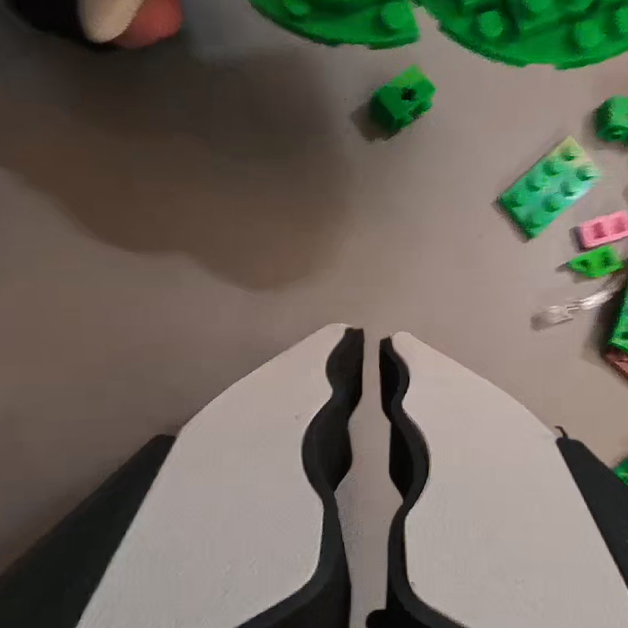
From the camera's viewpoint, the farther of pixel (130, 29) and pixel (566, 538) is pixel (130, 29).
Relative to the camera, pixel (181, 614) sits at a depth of 6.6 cm.
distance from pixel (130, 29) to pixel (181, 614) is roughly 12.4 cm
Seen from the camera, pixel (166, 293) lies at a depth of 16.5 cm.
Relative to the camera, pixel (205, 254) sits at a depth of 16.9 cm.
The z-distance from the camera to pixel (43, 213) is 16.6 cm.
